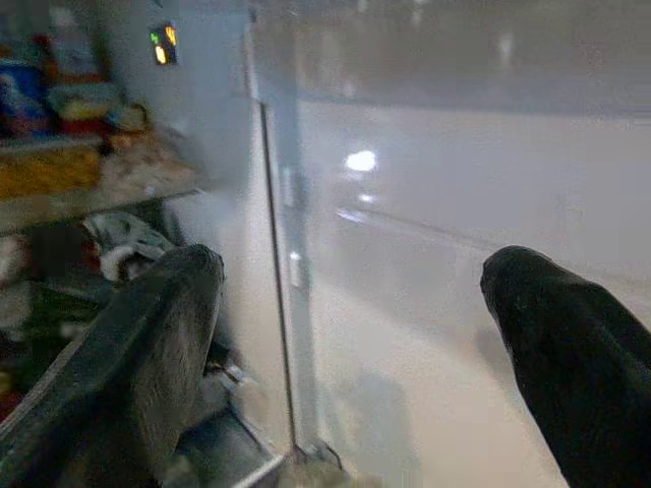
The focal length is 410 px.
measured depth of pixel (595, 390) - 6.3 centimeters
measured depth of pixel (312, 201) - 36.7 centimeters
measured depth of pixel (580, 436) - 6.7 centimeters
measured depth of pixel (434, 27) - 23.1 centimeters
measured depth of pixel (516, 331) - 8.6 centimeters
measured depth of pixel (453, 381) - 29.6 centimeters
